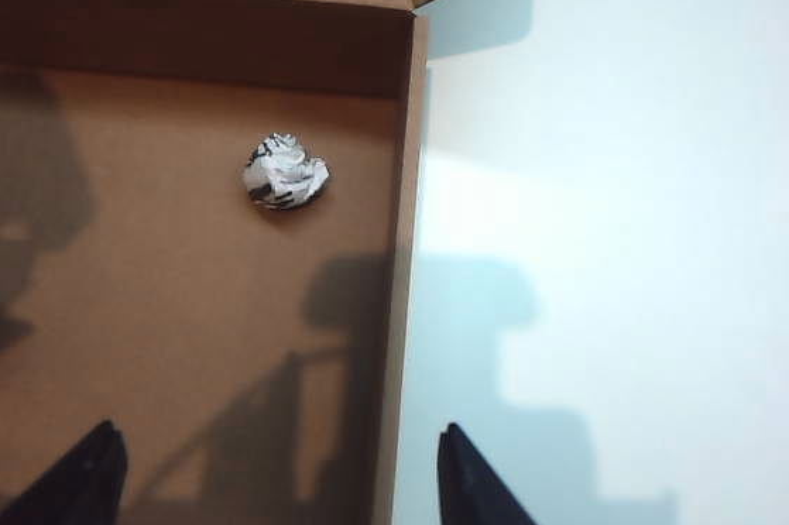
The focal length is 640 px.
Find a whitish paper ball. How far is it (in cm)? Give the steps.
Position in the image: (282, 178)
Opposite edges: (254, 152), (311, 199)
Span in pixels = sqrt((311 - 254)^2 + (199 - 152)^2) = 74 px
Physical span: about 2.9 cm
Distance = focal length * physical span / span in pixels = 640 * 2.9 / 74 = 25.1 cm
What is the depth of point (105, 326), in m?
0.25
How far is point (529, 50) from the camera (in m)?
0.29
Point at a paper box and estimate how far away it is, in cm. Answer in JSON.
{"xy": [106, 24], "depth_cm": 25.5}
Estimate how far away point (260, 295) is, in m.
0.25
